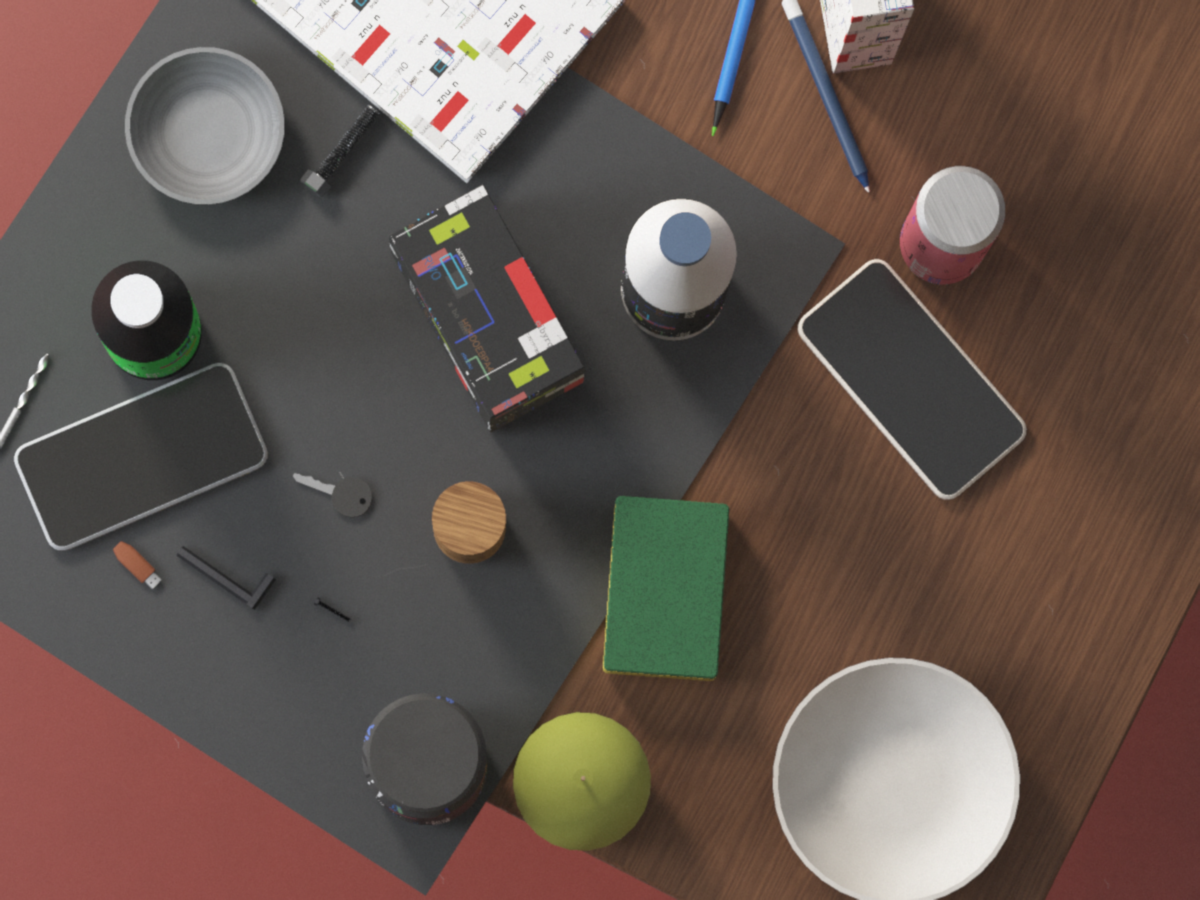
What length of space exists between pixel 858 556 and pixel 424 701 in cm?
31.6

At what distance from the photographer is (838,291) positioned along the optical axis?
10.267ft

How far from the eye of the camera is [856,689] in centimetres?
309.3

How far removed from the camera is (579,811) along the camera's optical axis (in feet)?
9.93

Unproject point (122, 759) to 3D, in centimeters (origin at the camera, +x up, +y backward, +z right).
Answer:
(-23.0, -375.8, -35.5)

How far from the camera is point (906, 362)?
312.5 cm

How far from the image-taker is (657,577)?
3.08 metres

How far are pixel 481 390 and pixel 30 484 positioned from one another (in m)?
0.29

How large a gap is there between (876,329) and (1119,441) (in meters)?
0.17

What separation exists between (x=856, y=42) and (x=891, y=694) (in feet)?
1.31

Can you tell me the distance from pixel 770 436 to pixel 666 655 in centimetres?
15.6

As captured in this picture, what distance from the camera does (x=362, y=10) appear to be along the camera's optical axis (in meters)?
3.13

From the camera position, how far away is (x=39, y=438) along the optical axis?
3.11 meters

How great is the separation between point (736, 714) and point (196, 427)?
0.38m

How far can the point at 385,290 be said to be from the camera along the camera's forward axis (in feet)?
10.27

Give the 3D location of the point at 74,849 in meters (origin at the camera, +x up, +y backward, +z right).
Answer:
(-0.296, -3.750, -0.390)

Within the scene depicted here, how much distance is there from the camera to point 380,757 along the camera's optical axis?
2.96 meters

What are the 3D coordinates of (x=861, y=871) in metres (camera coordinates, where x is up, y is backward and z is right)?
(-0.257, -3.084, 0.159)
